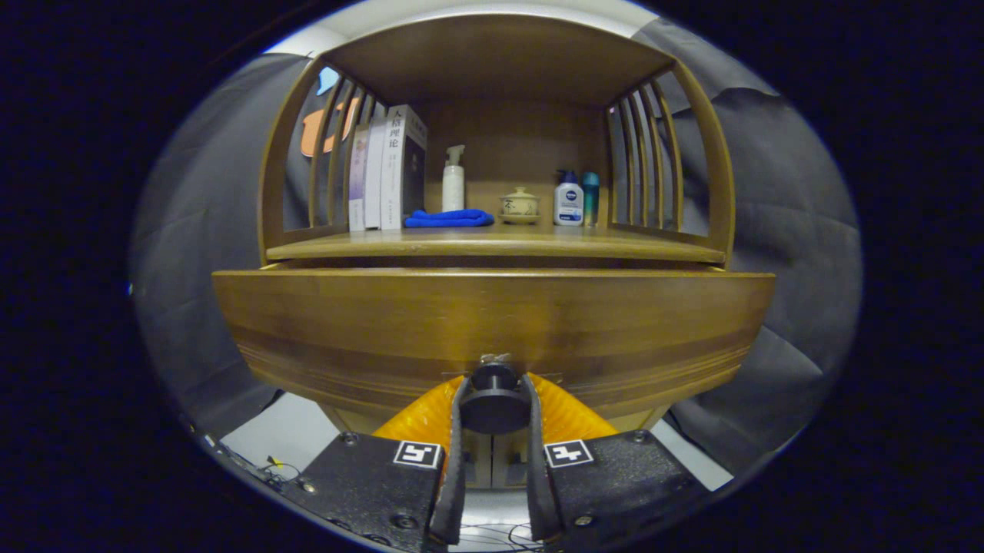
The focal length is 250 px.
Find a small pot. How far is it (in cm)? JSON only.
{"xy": [520, 204], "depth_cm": 44.0}
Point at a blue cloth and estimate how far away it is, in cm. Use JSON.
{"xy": [463, 217], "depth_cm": 38.9}
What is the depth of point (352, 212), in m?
0.37
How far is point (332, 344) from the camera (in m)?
0.14
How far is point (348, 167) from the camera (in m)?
0.34
